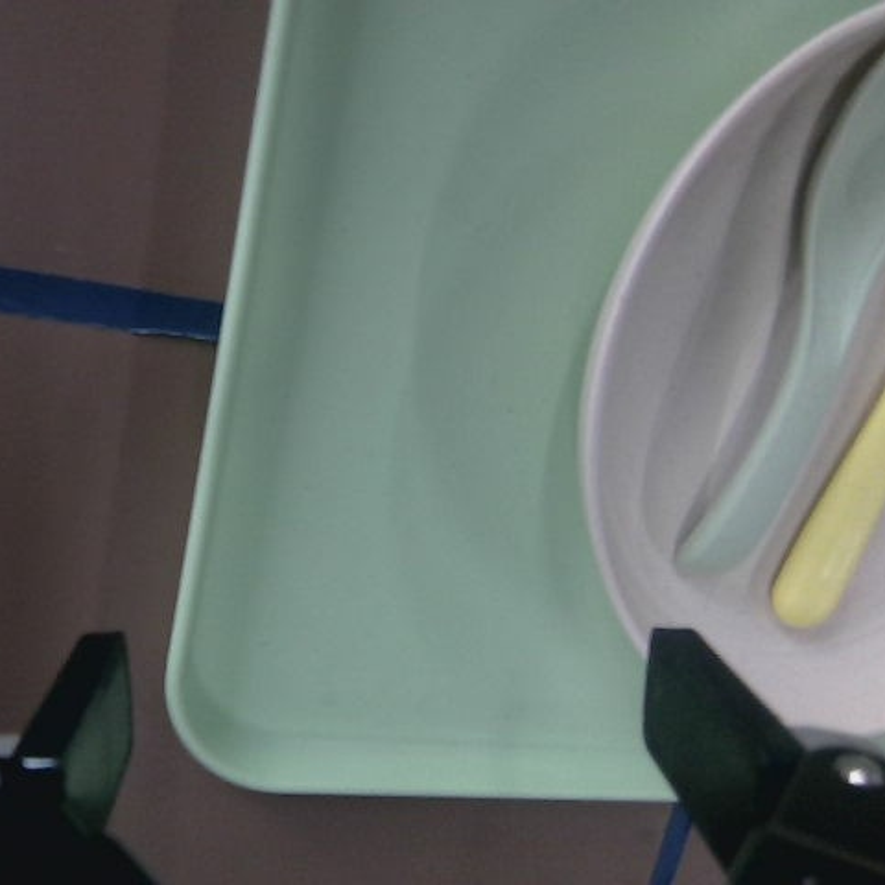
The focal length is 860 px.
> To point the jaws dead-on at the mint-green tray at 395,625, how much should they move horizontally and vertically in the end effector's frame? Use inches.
0.2 to the right, 1.0 down
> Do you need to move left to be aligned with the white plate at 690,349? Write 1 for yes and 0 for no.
0
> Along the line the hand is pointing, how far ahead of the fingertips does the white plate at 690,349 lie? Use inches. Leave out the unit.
3.0
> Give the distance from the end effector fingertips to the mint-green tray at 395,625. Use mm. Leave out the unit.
71
